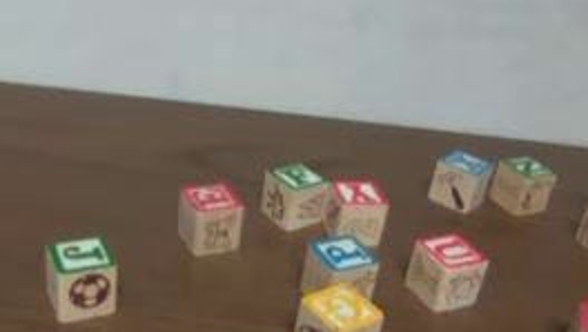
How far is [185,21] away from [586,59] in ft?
1.074

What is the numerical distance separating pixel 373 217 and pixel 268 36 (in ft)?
0.717

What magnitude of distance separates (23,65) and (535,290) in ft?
1.439

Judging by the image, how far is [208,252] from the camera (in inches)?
16.69

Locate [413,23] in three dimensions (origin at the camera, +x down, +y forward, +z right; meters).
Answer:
(-0.113, 0.603, 0.093)

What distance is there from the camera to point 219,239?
422 mm

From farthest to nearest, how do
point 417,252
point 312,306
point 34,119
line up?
point 34,119 → point 417,252 → point 312,306

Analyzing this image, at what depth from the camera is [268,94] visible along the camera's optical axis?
0.626 meters

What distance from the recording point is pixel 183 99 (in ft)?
2.047

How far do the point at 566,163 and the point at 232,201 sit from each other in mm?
322

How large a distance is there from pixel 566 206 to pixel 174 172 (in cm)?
28.5

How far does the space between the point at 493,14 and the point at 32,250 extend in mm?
402

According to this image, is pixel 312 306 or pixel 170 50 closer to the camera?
pixel 312 306

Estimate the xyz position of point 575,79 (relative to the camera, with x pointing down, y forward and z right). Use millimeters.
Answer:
(-70, 628, 229)

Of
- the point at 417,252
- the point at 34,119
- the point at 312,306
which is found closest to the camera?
the point at 312,306

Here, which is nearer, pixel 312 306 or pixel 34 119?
pixel 312 306

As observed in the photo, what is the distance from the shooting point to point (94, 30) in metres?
0.594

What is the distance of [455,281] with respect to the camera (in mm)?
402

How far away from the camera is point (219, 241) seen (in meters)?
0.423

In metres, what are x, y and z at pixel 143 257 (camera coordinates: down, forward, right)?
(0.053, 0.414, -0.088)

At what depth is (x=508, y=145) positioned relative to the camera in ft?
2.082

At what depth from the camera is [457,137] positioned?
635 millimetres

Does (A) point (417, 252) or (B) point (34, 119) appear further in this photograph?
(B) point (34, 119)
